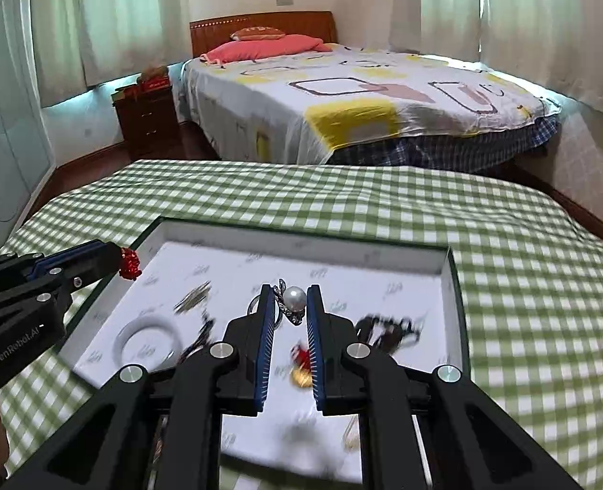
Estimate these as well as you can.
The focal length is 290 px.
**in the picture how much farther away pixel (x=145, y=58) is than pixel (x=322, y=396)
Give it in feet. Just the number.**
5.4

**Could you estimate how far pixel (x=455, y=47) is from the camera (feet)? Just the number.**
4.2

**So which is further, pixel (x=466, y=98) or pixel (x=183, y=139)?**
pixel (x=183, y=139)

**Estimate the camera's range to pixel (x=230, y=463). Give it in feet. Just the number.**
0.5

